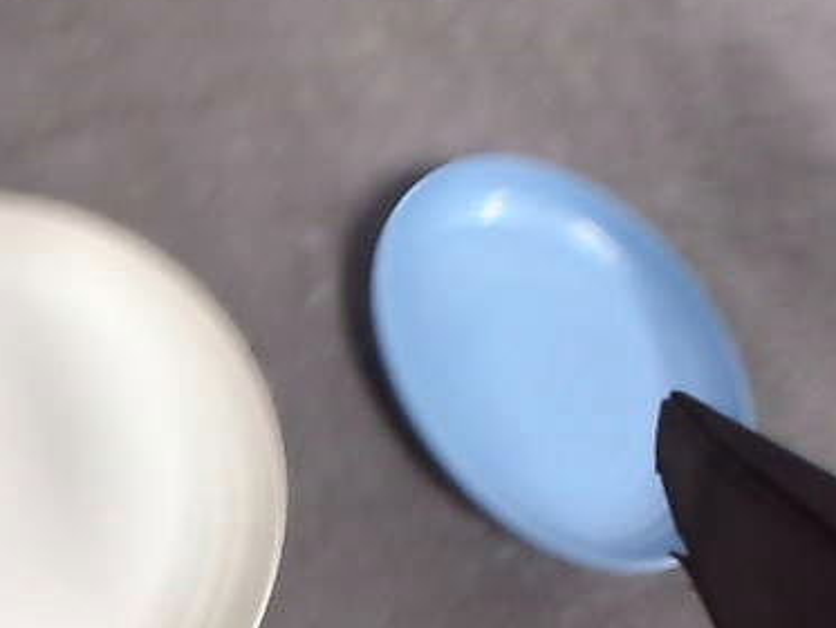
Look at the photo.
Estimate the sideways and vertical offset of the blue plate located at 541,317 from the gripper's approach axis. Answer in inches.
Right: 4.8 inches; down: 6.4 inches
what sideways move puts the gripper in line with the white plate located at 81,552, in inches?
Left: 2.8 inches
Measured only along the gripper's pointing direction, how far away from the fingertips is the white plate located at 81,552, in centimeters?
18.0 centimeters
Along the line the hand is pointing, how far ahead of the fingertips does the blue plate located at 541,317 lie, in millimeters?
335 millimeters
